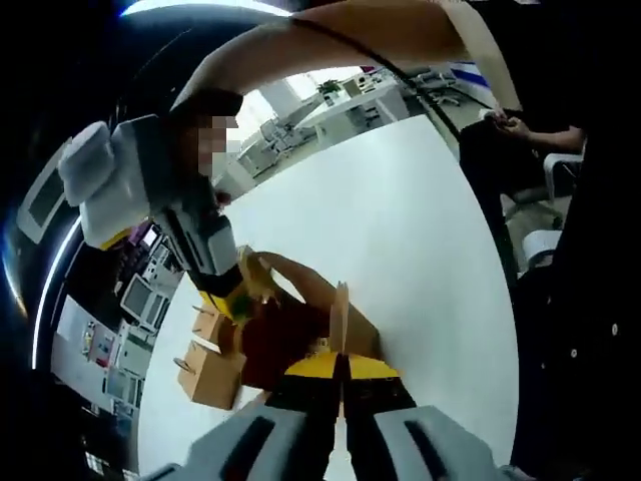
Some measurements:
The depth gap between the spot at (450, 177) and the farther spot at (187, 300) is 12.6 in.
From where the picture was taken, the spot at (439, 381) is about 7.1 in away.
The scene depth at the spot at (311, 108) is 141.7 in.
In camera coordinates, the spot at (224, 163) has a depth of 179.5 in.
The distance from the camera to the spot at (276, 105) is 140.2 in.
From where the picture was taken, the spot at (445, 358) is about 7.6 in away.
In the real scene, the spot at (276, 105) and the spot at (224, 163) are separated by 81.9 in, point to point.
